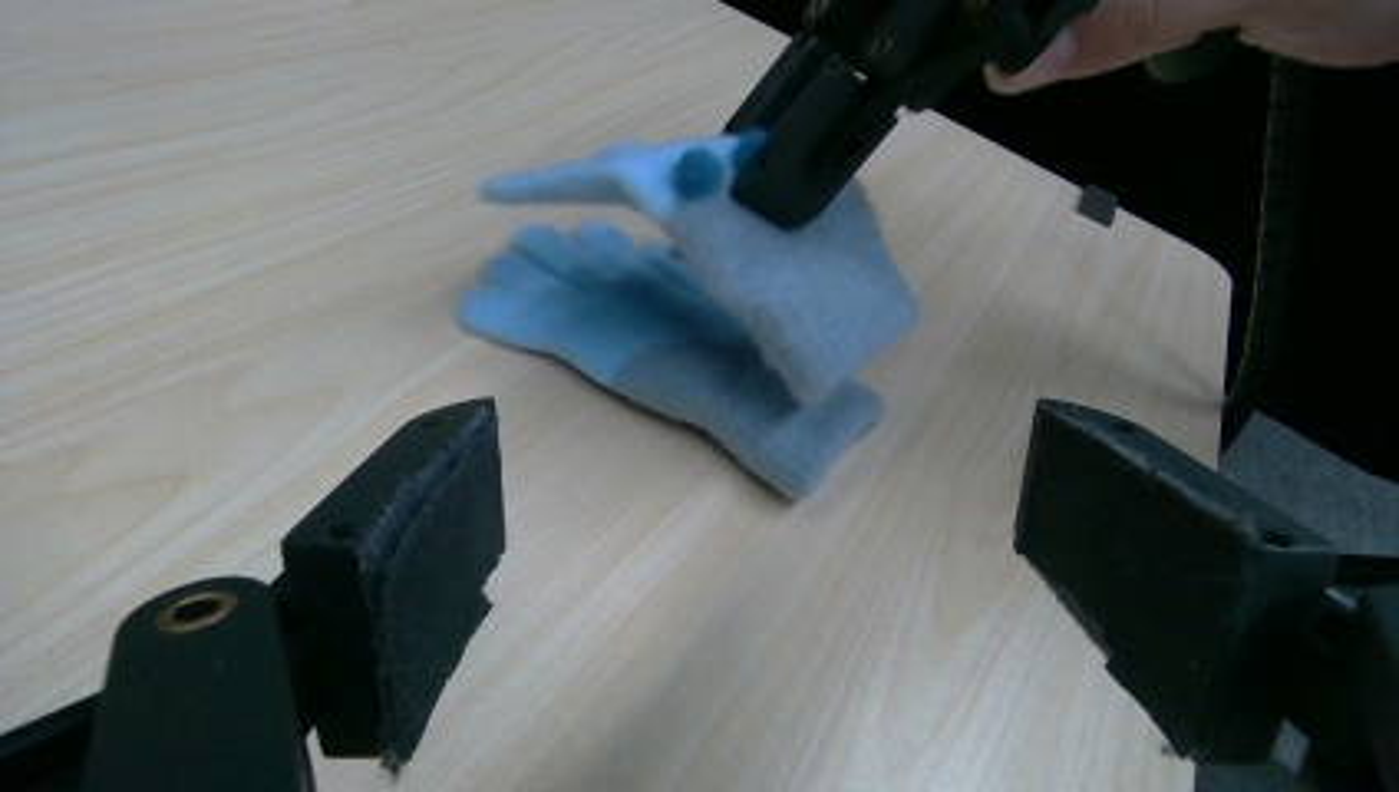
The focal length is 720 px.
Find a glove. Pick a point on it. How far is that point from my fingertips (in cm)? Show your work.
Where the fingertips would meet: pixel (760, 444), depth ≈ 11.4 cm
Glove: pixel (585, 298), depth ≈ 23.2 cm
Ahead = object depth - fingertip depth = 23.2 - 11.4 = 11.8 cm
Right of the fingertips ≈ -4.7 cm
Down from the fingertips ≈ -3.9 cm
Total distance = sqrt(ahead^2 + right^2 + down^2) = sqrt(11.8^2 + (-4.7)^2 + (-3.9)^2) = 13.3 cm
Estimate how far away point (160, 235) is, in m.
0.215
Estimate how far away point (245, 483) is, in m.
0.168
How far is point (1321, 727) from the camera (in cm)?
6.2
